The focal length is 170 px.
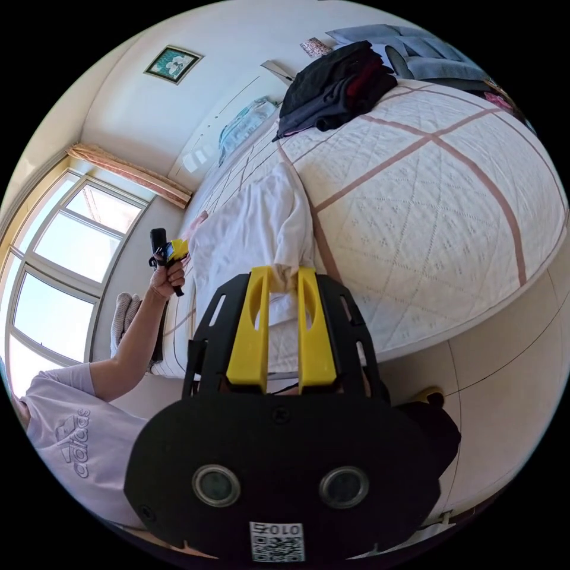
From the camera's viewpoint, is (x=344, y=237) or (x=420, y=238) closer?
(x=420, y=238)

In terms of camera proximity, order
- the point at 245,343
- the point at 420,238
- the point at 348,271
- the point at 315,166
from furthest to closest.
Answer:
the point at 315,166 → the point at 348,271 → the point at 420,238 → the point at 245,343

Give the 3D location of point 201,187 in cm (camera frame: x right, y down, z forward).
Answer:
(-102.9, -126.4, 167.3)

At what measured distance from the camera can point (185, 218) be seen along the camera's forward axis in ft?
5.268

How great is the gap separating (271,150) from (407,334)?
67.1 centimetres

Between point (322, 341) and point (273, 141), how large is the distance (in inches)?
30.15

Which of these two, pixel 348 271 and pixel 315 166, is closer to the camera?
pixel 348 271

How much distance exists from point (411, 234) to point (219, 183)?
1196 millimetres

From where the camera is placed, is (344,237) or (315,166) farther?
(315,166)

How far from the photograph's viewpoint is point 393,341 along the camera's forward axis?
0.152 meters

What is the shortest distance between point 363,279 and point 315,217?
0.114 meters

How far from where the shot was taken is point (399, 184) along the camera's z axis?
13.7 centimetres

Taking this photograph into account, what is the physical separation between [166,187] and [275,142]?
6.903 ft

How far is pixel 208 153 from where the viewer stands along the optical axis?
1614mm

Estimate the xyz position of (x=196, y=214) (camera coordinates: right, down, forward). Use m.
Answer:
(-0.690, -0.586, 1.109)

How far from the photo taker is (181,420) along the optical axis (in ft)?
0.129

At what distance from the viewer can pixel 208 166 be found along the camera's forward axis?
5.802 ft

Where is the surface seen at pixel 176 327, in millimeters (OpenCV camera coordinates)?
(-415, 139, 547)

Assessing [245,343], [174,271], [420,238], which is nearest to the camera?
[245,343]

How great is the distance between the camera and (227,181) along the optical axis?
29.70 inches

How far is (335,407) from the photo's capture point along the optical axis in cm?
4.6

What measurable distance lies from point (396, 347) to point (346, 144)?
12.90 inches

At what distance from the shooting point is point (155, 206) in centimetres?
165.6
